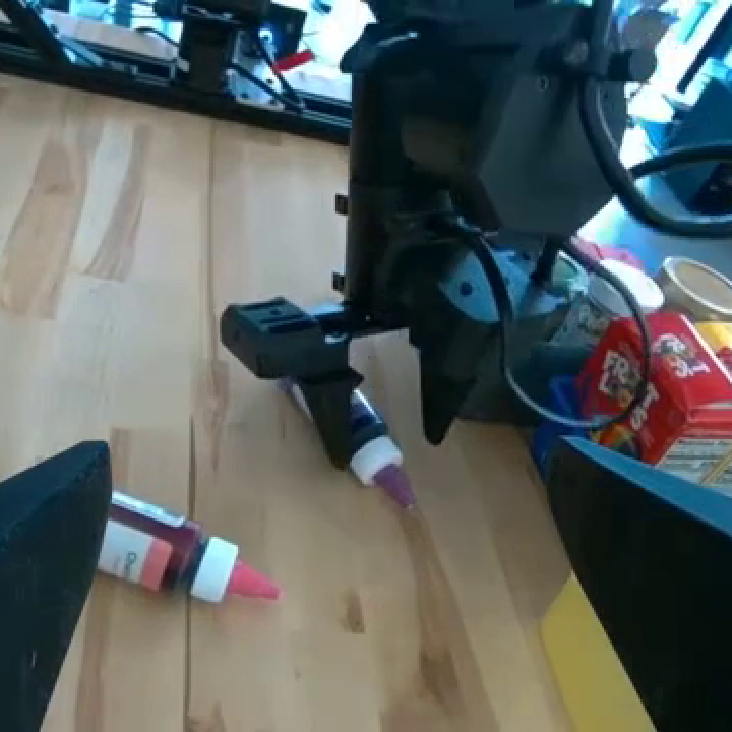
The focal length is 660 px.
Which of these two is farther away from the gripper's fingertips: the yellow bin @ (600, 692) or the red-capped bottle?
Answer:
the yellow bin
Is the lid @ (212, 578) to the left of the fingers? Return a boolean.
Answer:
true
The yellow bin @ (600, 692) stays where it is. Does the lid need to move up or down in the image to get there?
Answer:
down
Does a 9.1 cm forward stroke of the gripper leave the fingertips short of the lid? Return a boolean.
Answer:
true
